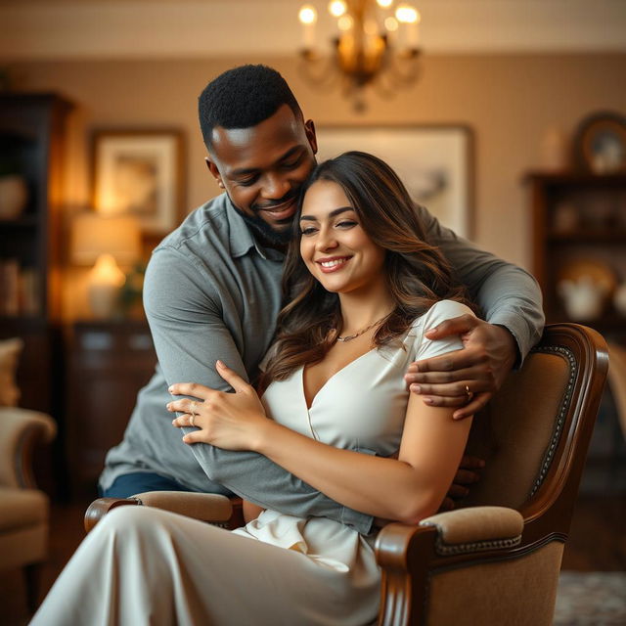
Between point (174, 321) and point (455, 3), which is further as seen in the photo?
point (455, 3)

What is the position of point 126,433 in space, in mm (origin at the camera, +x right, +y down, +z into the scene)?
(-489, 317, 2191)

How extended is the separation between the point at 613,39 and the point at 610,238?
4.23 feet

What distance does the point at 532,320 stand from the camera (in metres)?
1.76

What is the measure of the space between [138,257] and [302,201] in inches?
142

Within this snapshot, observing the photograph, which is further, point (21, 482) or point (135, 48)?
point (135, 48)

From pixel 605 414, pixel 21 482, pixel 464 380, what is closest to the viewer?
pixel 464 380

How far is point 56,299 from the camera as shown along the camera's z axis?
17.7 feet

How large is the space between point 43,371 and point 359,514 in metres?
4.01

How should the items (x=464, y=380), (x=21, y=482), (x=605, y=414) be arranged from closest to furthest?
1. (x=464, y=380)
2. (x=21, y=482)
3. (x=605, y=414)

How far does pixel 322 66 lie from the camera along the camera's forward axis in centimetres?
532

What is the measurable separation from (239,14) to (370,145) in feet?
3.95

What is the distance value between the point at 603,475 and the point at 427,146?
7.83ft

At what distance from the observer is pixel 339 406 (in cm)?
163

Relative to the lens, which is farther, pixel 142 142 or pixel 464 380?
pixel 142 142

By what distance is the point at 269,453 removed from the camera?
157cm

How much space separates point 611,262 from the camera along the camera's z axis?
5.47 m

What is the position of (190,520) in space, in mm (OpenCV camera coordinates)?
(-209, 354, 1421)

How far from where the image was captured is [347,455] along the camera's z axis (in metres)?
1.53

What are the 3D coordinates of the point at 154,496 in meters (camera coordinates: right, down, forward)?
(-0.33, 0.38, 1.73)

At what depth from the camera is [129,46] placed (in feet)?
18.2

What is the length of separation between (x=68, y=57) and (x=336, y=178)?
4443 millimetres

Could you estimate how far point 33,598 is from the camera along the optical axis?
123 inches
